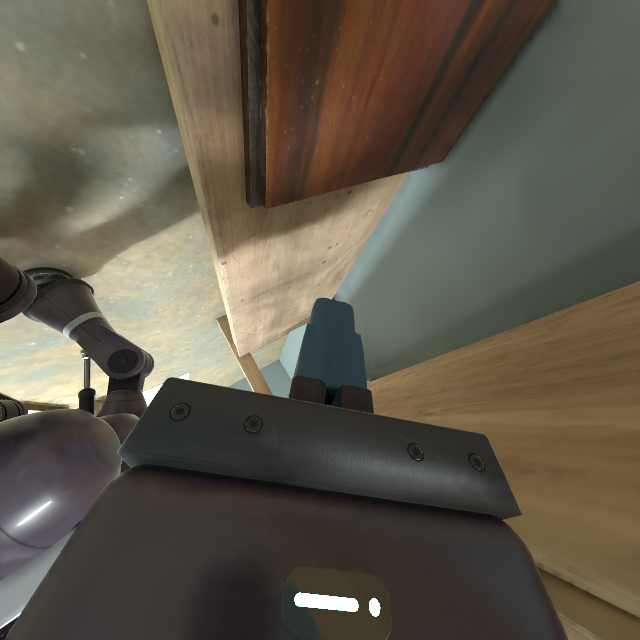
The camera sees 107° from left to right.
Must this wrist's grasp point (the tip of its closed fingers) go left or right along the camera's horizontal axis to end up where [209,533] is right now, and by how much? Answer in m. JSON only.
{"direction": "left", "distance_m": 0.024}

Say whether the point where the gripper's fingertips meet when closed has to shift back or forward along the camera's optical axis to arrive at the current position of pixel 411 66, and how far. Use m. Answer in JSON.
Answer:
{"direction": "forward", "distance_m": 0.185}

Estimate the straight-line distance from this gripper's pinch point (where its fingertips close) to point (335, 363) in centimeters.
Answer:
4.5

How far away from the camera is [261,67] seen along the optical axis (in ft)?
0.791

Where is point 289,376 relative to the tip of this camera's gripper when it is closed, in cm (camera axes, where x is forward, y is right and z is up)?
(298.8, -41.2, -75.2)

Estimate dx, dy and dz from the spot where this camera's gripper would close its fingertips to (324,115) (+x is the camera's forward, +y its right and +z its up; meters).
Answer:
(0.177, 0.002, 0.274)

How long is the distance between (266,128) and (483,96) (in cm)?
46.0

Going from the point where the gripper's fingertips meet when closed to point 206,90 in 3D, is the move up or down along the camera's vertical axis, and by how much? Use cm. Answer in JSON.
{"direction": "up", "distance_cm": 24.9}

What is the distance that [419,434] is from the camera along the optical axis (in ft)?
0.217

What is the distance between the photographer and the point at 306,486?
2.10 inches

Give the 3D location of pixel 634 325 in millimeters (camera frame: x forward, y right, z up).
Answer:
(248, 334, -6)

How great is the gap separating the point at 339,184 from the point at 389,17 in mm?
203

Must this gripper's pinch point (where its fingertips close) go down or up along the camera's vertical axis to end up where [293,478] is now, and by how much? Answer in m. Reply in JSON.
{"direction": "down", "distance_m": 0.032}

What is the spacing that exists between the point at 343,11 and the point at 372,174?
0.826 feet

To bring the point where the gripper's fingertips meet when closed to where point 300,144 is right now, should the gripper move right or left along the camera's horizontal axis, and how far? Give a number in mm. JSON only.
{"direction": "left", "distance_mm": 31}

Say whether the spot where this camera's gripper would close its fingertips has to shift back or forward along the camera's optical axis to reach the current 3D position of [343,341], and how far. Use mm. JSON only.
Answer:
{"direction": "back", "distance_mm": 35}

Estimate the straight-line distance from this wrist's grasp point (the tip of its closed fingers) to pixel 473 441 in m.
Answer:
0.082

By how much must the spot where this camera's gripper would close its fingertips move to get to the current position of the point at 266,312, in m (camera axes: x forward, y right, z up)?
(0.737, -0.203, 0.031)

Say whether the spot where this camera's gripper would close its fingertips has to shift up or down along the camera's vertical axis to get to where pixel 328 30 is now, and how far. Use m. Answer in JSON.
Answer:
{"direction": "up", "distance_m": 0.295}

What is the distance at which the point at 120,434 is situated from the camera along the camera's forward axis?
377mm
